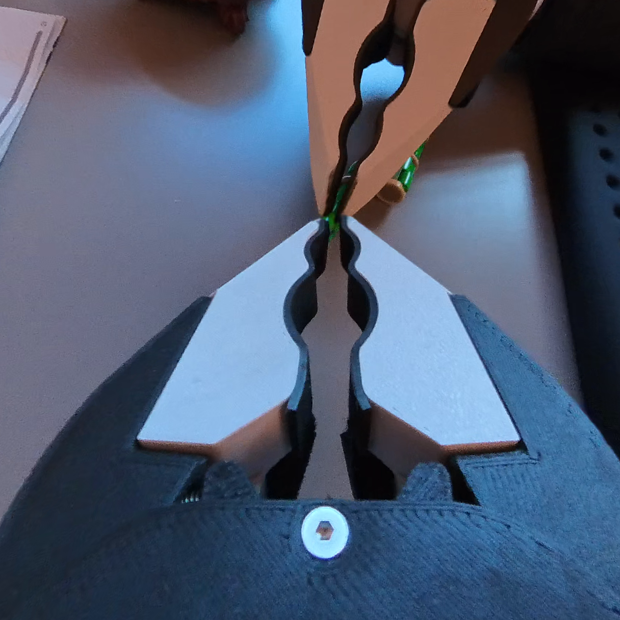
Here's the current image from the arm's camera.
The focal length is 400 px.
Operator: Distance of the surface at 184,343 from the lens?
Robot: Maybe 8.7 cm.
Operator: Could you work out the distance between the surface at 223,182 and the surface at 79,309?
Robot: roughly 8.4 cm
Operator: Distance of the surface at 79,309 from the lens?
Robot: 16.5 cm from the camera.
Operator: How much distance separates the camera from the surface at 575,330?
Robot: Roughly 19.4 cm.
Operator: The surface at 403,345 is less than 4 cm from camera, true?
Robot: No
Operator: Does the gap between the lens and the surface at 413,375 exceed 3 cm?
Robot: Yes
